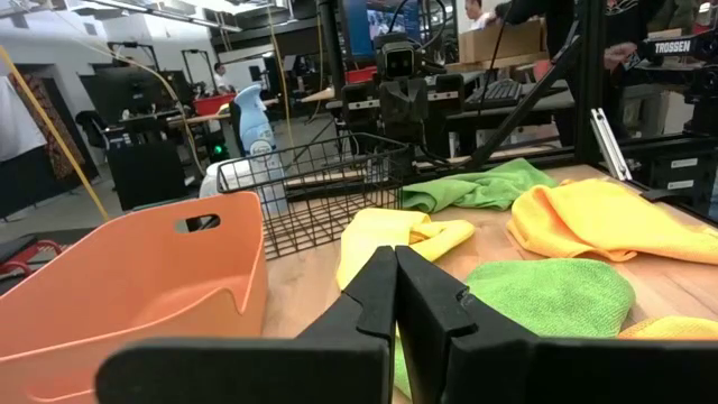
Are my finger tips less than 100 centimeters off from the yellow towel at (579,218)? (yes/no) Yes.
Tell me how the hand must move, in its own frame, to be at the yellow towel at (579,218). 26.7 centimeters to the right, 11.7 centimeters down, 33.4 centimeters forward.
